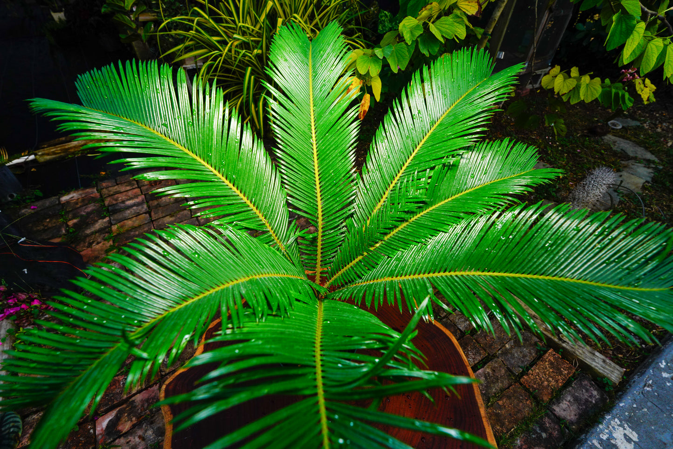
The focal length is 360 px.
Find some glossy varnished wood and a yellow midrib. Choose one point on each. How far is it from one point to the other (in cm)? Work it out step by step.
Glossy varnished wood: pixel (403, 405), depth ≈ 59.2 cm
Yellow midrib: pixel (500, 273), depth ≈ 54.1 cm
Offset across the image ≈ 26.0 cm
Depth offset = 59.2 - 54.1 = 5.1 cm
Total distance = √(offset across the image² + depth offset²) = √(26.0² + 5.1²) = 26.5 cm
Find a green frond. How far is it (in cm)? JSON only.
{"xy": [180, 143], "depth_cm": 65.2}
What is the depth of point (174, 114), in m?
0.657
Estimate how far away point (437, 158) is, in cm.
72.0
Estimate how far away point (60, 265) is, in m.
0.926
